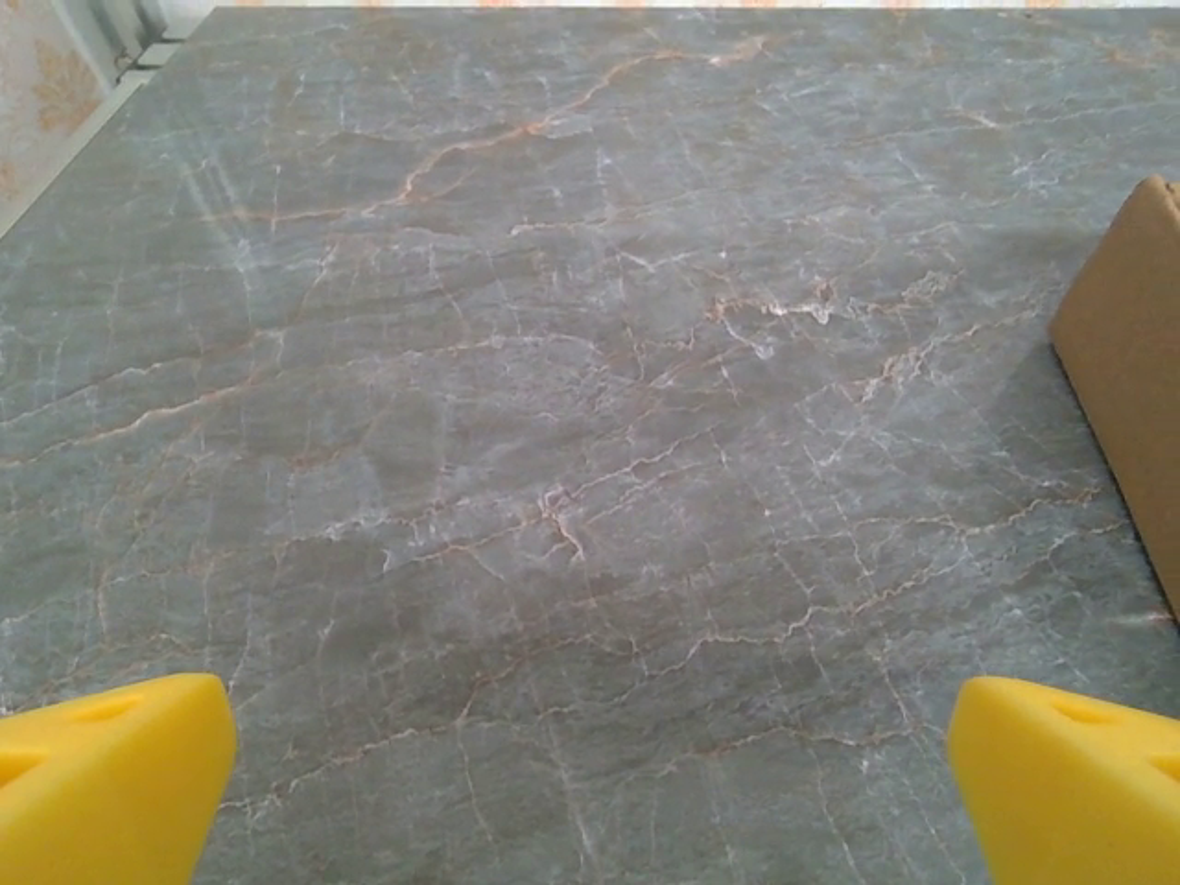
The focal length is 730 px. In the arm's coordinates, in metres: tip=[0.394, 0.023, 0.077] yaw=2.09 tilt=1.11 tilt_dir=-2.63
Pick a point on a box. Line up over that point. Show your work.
Box: pixel (1129, 351)
Going straight down, the gripper lands at: (596, 817)
Error right in the picture ≈ 0.137 m
Error up in the picture ≈ 0.099 m
Picture right, in the arm's axes = (cos(yaw), sin(yaw)) = (cos(2.09), sin(2.09)) = (-0.496, 0.868)
Picture up, in the arm's axes = (-sin(yaw), cos(yaw)) = (-0.868, -0.496)
Move = error right × picture right + error up × picture up = 0.137 × (-0.496, 0.868) + 0.099 × (-0.868, -0.496) = (-0.154, 0.070) m
Target = tip + move = (0.394, 0.023) + (-0.154, 0.070) = (0.240, 0.093) m
Length of the move = √((-0.154)² + 0.070²) = 0.169 m
Lined up before the move (within 0.02 m)? 0.169 ≥ 0.02, so no
